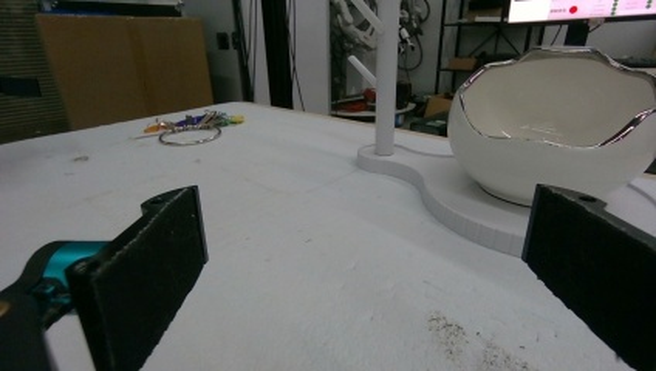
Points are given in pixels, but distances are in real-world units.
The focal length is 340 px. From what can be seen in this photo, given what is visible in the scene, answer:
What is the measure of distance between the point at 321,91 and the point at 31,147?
2.331 m

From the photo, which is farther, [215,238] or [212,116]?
[212,116]

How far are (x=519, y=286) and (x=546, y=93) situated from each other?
17.7cm

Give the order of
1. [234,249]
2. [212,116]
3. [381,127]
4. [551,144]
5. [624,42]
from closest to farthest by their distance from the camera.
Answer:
[551,144] < [234,249] < [381,127] < [212,116] < [624,42]

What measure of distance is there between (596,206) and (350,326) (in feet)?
0.407

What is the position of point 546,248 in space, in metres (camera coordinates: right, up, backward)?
(0.055, -0.016, -0.084)

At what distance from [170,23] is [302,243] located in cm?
199.6

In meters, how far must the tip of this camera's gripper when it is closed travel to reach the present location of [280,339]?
0.090

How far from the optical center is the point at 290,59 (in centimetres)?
155.9

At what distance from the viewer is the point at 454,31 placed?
318.1 cm

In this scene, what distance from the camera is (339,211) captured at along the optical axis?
276 mm

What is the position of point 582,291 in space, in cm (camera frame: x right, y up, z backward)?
(5.6, -2.3, -7.3)

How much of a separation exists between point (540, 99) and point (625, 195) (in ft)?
0.323

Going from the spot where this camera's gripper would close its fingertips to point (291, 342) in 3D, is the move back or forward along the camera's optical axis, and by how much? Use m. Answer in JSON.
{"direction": "forward", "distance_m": 0.048}

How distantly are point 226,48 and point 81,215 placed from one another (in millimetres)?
2175

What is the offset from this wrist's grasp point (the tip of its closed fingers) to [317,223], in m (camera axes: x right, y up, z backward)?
(-0.016, -0.023, -0.148)

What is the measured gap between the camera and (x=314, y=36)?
8.104ft

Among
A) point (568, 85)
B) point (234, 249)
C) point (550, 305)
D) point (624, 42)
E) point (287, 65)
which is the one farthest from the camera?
point (624, 42)

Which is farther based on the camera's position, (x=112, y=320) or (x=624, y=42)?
(x=624, y=42)

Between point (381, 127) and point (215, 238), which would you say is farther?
point (381, 127)

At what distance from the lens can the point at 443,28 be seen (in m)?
3.029

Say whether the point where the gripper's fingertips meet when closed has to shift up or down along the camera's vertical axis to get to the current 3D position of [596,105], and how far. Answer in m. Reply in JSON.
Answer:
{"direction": "up", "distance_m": 0.067}

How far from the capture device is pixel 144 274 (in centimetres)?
6.6

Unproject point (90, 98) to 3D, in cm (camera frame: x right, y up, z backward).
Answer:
(-120.9, 44.4, -170.1)

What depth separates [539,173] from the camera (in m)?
0.213

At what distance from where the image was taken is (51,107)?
330.6 cm

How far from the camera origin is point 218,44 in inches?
87.62
